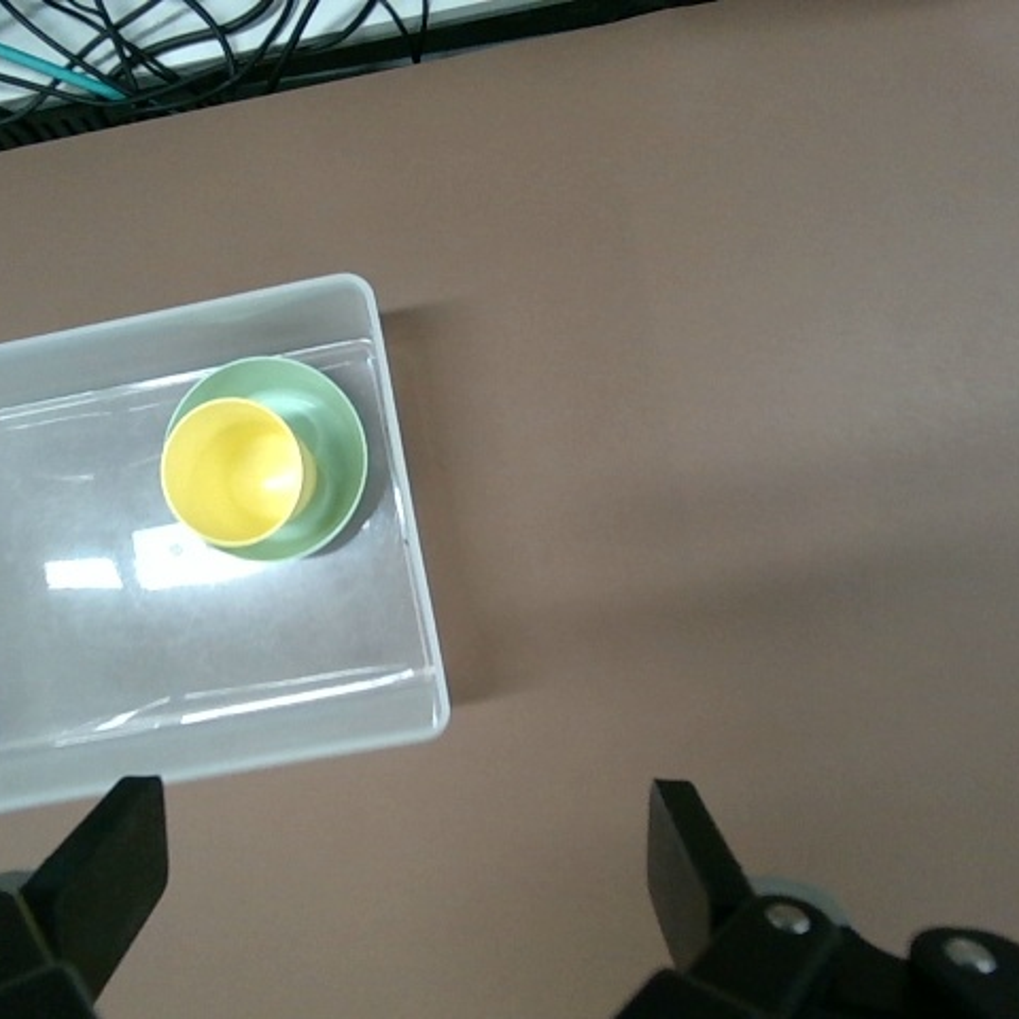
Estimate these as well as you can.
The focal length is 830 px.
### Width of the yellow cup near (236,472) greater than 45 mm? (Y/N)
Y

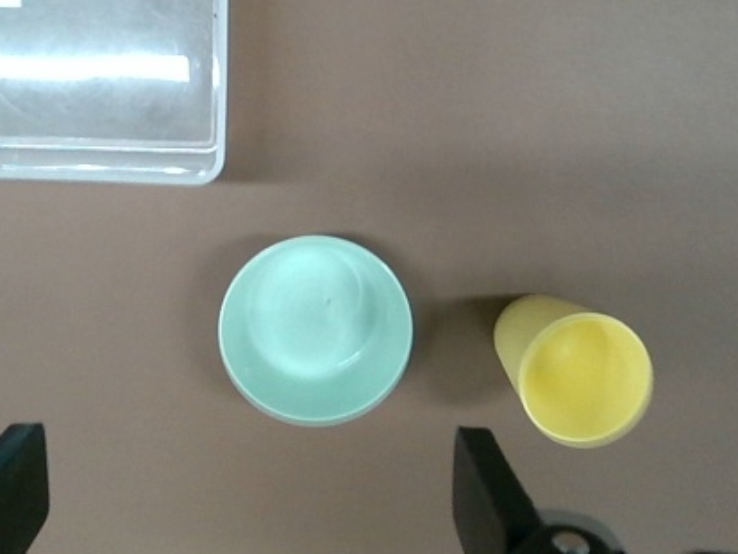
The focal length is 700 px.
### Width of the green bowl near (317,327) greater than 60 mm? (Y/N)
Y

